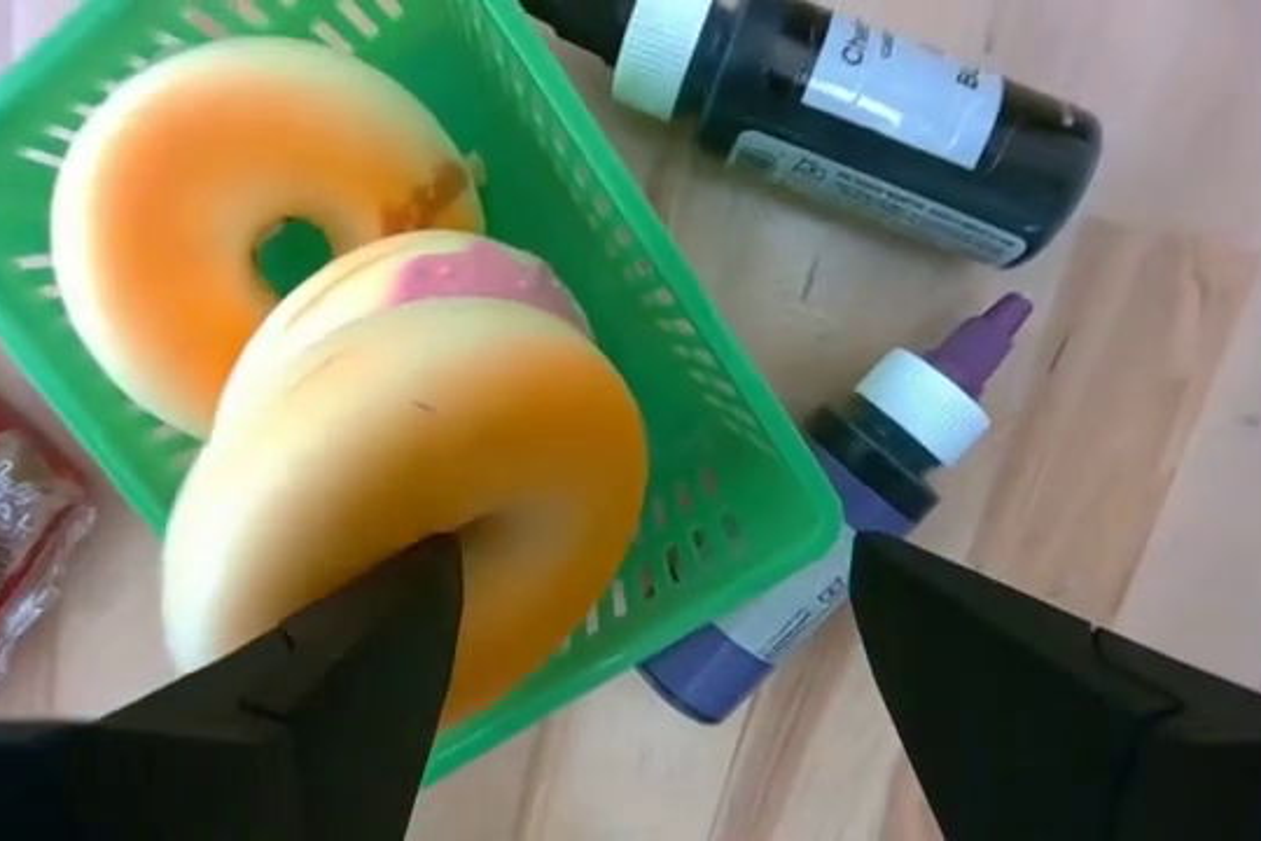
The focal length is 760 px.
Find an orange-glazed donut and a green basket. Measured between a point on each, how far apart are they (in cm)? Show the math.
Orange-glazed donut: at (262, 131), depth ≈ 12.5 cm
Green basket: at (743, 510), depth ≈ 14.5 cm
Gap across the image ≈ 10.6 cm
Depth gap = 14.5 - 12.5 = 2.0 cm
Total distance = √(gap across the image² + depth gap²) = √(10.6² + 2.0²) = 10.8 cm
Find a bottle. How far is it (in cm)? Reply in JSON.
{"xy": [916, 141], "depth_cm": 14.3}
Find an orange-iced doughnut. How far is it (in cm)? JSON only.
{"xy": [442, 421], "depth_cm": 9.4}
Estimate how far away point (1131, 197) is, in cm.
17.3
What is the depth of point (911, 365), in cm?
16.1
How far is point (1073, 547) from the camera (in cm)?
19.1
